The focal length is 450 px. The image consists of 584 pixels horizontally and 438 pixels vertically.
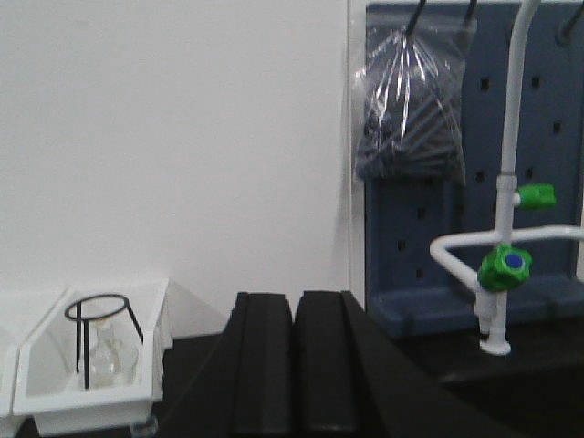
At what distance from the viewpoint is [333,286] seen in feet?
2.683

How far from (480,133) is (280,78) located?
1.141 feet

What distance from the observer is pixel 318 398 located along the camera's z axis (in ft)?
0.257

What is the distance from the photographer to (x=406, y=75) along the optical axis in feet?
2.261

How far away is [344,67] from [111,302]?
51.1 centimetres

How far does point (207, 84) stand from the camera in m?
0.705

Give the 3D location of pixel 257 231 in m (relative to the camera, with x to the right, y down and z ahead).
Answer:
(-0.056, 0.045, 0.769)

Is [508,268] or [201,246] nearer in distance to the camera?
[508,268]

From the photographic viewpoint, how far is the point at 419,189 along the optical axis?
766 mm

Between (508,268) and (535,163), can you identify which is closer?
(508,268)

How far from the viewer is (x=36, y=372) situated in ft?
1.849

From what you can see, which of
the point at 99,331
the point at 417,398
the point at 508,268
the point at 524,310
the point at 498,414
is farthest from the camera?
the point at 524,310

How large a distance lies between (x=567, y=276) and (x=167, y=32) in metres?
0.818

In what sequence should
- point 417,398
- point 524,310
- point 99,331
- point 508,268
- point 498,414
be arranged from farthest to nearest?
1. point 524,310
2. point 498,414
3. point 99,331
4. point 508,268
5. point 417,398

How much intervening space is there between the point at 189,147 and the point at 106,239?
7.91 inches

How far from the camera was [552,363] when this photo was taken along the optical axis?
67.4 cm

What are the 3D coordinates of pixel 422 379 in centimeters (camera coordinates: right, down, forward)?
(2.3, 3.0, 7.9)

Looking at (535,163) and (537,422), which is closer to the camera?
(537,422)

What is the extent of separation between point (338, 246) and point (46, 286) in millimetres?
484

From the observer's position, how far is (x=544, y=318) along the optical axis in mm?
758

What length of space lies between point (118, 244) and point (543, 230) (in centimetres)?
65.6

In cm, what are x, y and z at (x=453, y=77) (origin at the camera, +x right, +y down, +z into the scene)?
(25.2, -19.7, 69.8)

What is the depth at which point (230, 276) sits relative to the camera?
2.553ft
